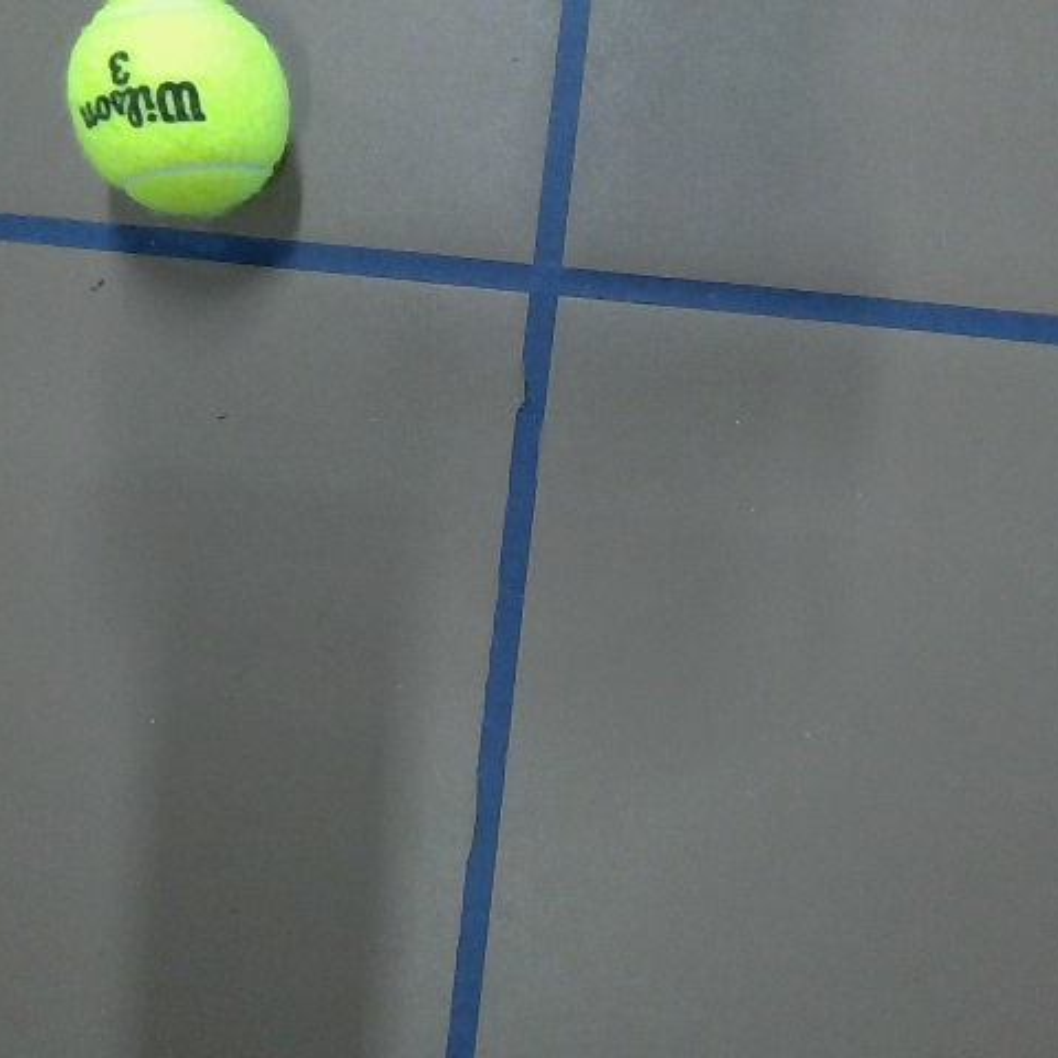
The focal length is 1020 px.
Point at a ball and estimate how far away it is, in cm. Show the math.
Position in the image: (177, 87)
Edges: (69, 109), (289, 109)
Apparent size = 289 - 69 = 220 px
True size ≈ 6.6 cm
Depth = focal length * true size / apparent size = 1020 * 6.6 / 220 = 30.6 cm
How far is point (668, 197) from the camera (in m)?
0.356
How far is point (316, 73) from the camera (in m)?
0.360
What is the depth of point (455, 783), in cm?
36.2
